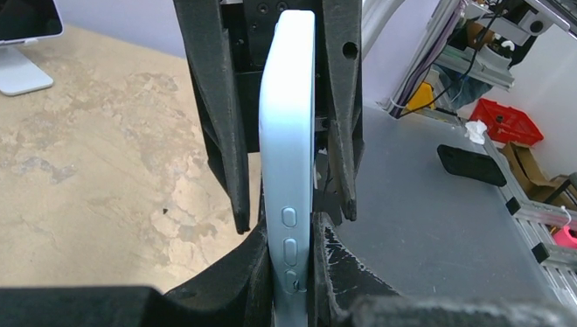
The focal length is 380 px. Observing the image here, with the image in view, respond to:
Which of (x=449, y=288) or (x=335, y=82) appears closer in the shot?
(x=335, y=82)

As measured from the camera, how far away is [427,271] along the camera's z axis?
540 mm

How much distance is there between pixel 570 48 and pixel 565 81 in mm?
261

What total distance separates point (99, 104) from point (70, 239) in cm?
24.2

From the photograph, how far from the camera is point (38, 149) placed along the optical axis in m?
0.494

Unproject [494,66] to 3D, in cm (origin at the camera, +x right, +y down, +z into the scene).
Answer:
(74.5, -35.3, 129.0)

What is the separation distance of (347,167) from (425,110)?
82.2 cm

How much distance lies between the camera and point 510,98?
9.766ft

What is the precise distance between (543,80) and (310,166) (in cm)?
349.6

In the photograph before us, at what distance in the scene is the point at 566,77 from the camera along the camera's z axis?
2.648m

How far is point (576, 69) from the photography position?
101.91 inches

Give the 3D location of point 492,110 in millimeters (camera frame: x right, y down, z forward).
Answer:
(1599, -414, 2803)

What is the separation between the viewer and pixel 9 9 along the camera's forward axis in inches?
20.76

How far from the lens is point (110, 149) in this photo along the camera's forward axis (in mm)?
532

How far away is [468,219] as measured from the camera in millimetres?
662

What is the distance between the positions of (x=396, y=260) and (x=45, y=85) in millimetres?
572

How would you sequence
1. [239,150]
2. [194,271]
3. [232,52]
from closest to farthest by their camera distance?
[239,150] → [232,52] → [194,271]

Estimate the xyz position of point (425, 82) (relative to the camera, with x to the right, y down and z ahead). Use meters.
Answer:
(0.350, -0.207, 0.930)

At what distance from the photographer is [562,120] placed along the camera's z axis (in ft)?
8.509

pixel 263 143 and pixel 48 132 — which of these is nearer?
pixel 263 143

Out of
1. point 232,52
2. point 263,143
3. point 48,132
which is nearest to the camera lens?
point 263,143

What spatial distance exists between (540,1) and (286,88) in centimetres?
64.3

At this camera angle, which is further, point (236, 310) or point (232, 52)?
point (232, 52)
